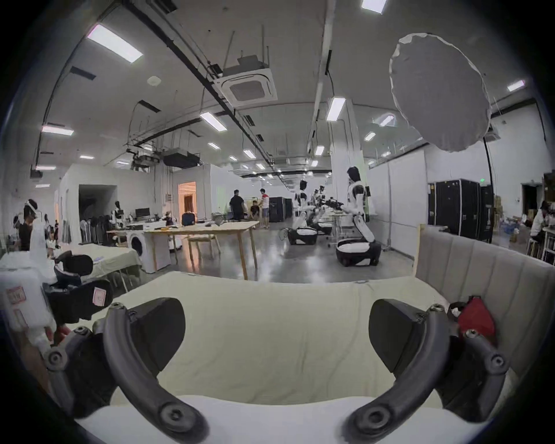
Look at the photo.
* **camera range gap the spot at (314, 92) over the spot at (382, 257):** 6.7 ft
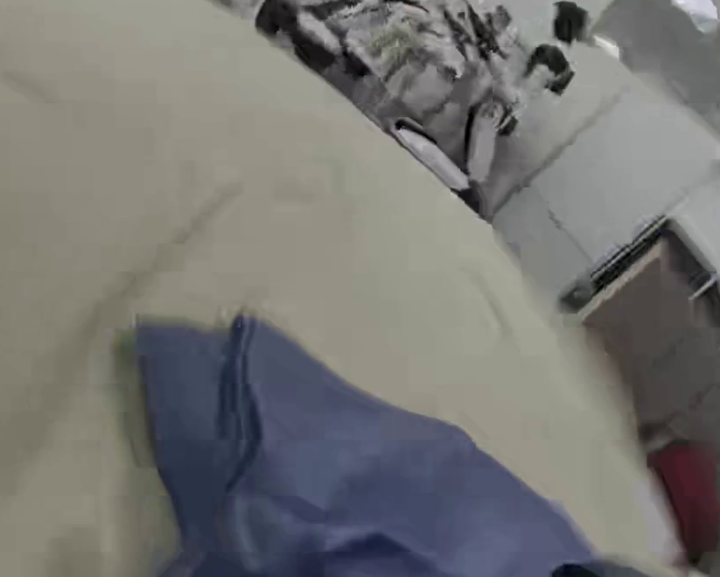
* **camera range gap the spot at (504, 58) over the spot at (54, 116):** 6.9 ft
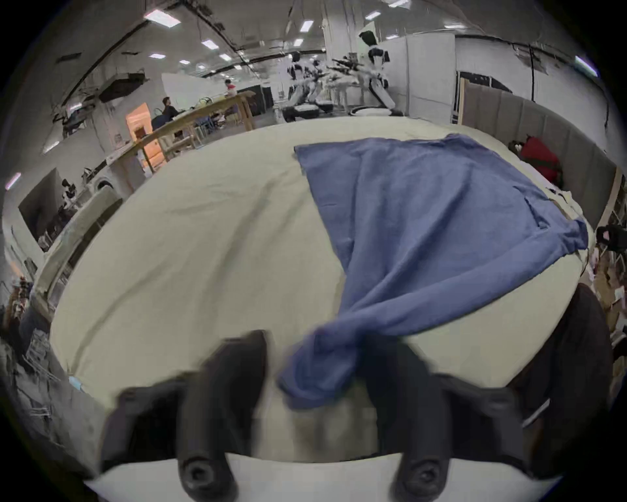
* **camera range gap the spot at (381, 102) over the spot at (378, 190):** 5.3 ft
